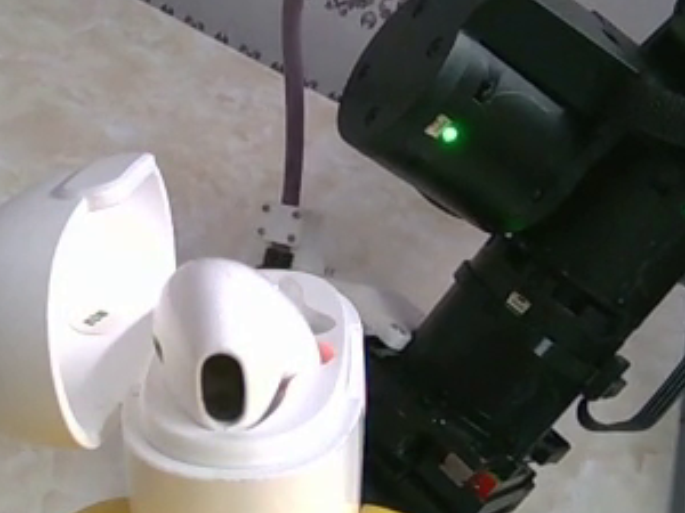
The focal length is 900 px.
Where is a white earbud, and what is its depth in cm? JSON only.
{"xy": [234, 340], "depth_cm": 7.2}
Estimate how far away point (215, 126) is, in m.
0.62
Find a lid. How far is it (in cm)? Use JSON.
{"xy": [51, 288], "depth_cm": 7.1}
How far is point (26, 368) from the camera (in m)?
0.07
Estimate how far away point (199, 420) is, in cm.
7.2
